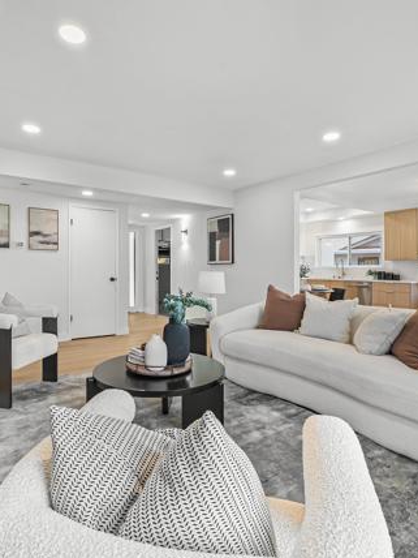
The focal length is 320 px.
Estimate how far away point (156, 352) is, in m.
2.112
